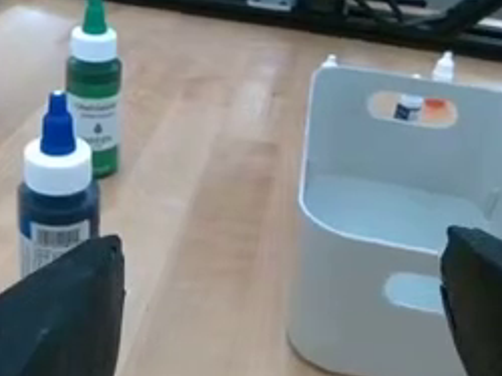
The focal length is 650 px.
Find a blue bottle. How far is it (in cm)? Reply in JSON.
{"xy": [59, 200], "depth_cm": 26.5}
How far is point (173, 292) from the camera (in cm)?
34.0
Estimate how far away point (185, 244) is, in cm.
37.5
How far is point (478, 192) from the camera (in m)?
0.432
